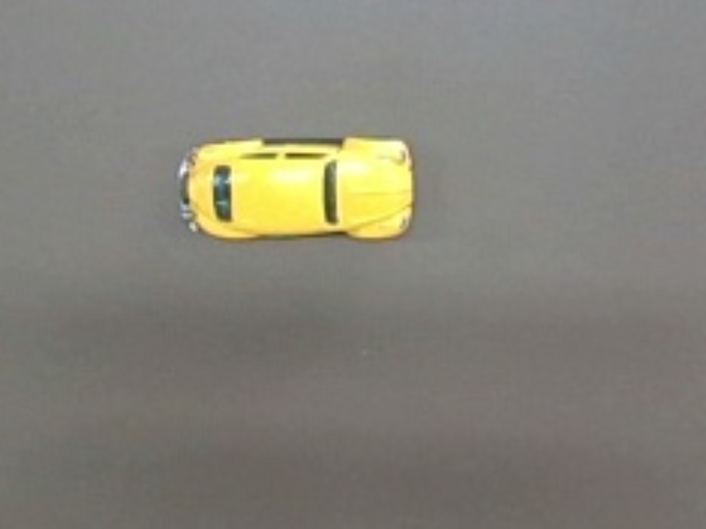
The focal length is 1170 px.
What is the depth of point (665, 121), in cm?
56.1
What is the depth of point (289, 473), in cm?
58.6
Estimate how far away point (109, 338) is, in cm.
57.7
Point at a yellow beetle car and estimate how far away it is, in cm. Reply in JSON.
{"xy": [241, 184], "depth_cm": 53.2}
